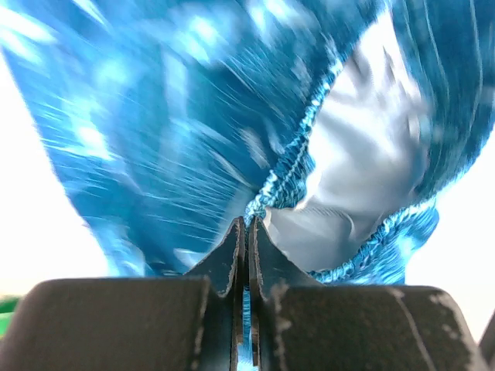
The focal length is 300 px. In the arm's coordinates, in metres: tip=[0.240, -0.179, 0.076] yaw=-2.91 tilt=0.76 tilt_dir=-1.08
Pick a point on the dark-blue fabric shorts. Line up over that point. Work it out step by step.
Dark-blue fabric shorts: at (155, 139)
Going straight down, the gripper lands at: (264, 207)
Error right in the image ~ -0.068 m
Error up in the image ~ 0.041 m
Image right, in the arm's axes = (cos(yaw), sin(yaw)) = (cos(-2.91), sin(-2.91)) = (-0.973, -0.230)
Image up, in the arm's axes = (-sin(yaw), cos(yaw)) = (0.230, -0.973)
Move = error right * image right + error up * image up = -0.068 * (-0.973, -0.230) + 0.041 * (0.230, -0.973) = (0.076, -0.024) m
Goal = tip + move = (0.240, -0.179) + (0.076, -0.024) = (0.316, -0.203) m
Length of the move = sqrt(0.076**2 + (-0.024)**2) = 0.080 m
Lined up before the move (within 0.02 m)? 0.080 >= 0.02, so no
